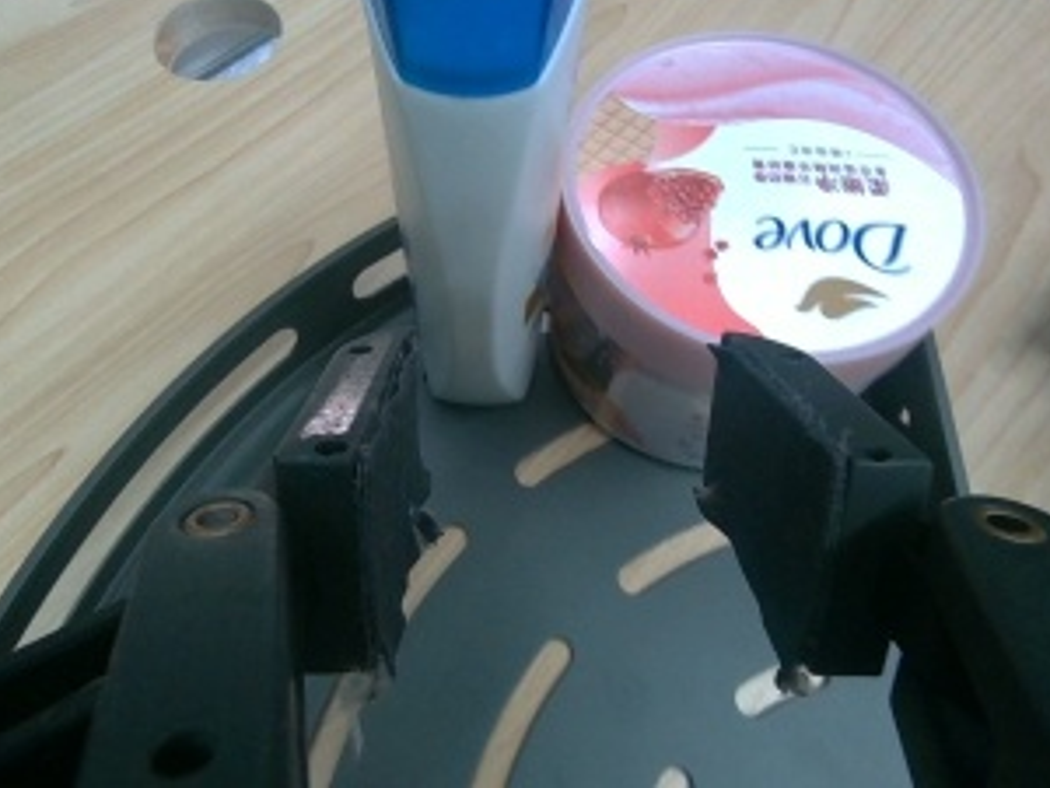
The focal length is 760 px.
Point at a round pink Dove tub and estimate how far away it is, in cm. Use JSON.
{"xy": [771, 201], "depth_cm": 17.1}
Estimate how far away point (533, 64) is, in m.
0.103
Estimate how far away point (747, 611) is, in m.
0.199
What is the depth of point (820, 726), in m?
0.187
